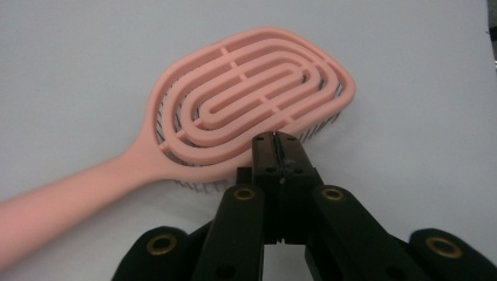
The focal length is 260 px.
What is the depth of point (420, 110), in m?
0.173
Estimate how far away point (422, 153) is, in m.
0.158
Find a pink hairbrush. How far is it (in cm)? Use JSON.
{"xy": [259, 83], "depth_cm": 13.6}
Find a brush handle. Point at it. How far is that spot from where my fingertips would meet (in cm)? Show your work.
Where the fingertips would meet: at (268, 155), depth ≈ 11.2 cm
Brush handle: at (42, 213), depth ≈ 11.1 cm
Forward = object depth − fingertip depth = 11.1 − 11.2 = -0.1 cm
Right of the fingertips ≈ -9.9 cm
Down from the fingertips ≈ 2.6 cm
Distance = √(forward² + right² + down²) = √((-0.1)² + (-9.9)² + 2.6²) = 10.2 cm
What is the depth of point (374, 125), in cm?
16.5
